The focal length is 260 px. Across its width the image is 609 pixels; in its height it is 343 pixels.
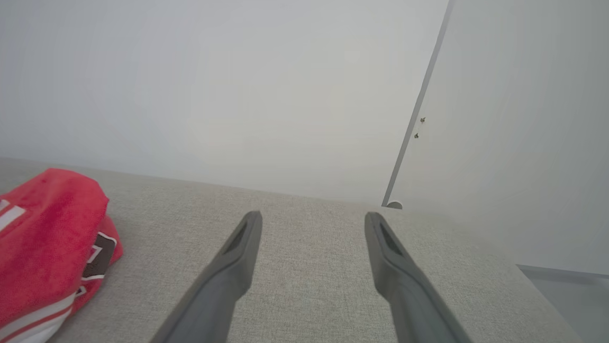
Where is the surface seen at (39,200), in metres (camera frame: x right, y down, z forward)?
(-0.200, 0.022, 0.192)

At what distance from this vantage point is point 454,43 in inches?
20.16

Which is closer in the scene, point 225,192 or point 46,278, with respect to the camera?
point 46,278

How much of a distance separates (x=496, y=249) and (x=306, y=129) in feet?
1.30

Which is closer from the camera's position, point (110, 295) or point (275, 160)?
point (110, 295)

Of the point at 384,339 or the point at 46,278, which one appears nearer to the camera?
the point at 46,278

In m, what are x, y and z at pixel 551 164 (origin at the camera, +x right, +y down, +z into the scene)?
(0.622, -0.020, 0.621)

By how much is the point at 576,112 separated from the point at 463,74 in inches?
11.96

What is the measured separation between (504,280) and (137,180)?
20.43 inches

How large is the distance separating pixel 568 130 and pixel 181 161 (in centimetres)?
89.6

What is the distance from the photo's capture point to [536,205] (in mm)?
670

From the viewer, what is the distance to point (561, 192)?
651mm

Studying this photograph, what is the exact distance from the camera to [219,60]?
1.632 ft

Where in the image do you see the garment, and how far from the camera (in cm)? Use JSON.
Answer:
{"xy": [30, 247], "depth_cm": 15.2}

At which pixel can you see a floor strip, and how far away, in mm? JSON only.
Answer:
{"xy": [580, 290], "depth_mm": 809}

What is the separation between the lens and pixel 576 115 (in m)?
0.57

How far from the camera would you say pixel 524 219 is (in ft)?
2.26

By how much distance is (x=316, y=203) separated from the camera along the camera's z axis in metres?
0.40

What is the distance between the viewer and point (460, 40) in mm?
509
